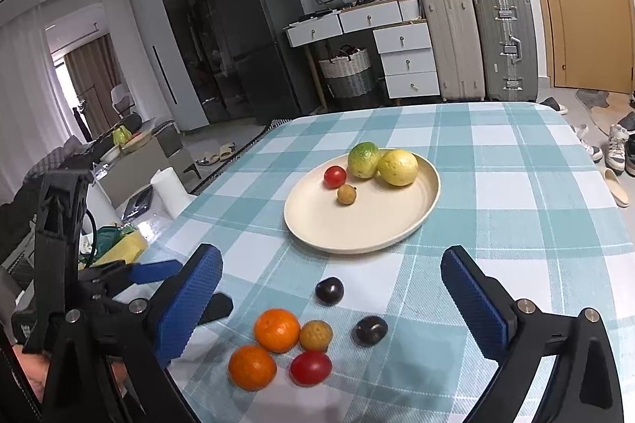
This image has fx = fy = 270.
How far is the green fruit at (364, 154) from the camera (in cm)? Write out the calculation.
Physical size: about 5.4 cm
Endpoints: (357, 178), (369, 141)
Apparent size = sqrt((369 - 357)^2 + (178 - 141)^2) = 39 px
Distance = focal length * physical size / apparent size = 270 * 5.4 / 39 = 37.4 cm
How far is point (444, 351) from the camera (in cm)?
16.4
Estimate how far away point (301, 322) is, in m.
0.225
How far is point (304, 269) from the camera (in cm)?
28.2
